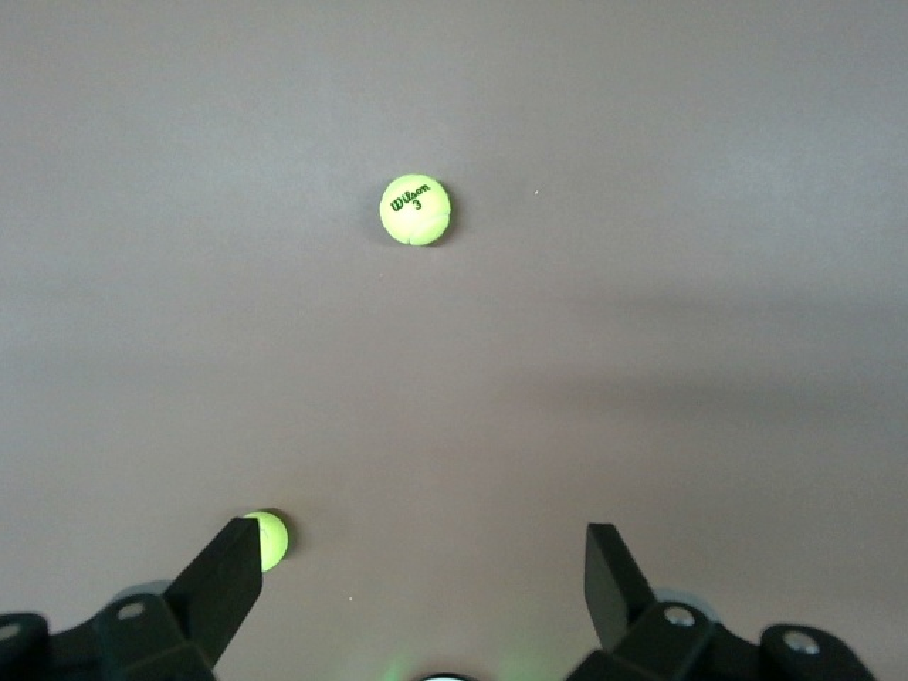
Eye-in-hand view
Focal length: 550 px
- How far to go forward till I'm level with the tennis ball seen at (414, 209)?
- I'd say 36.9 centimeters.
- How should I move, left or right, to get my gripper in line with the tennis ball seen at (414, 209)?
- The answer is left.
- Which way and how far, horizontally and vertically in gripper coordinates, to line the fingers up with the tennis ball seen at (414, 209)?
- It's 3.1 centimeters left and 16.0 centimeters up in the gripper's frame.
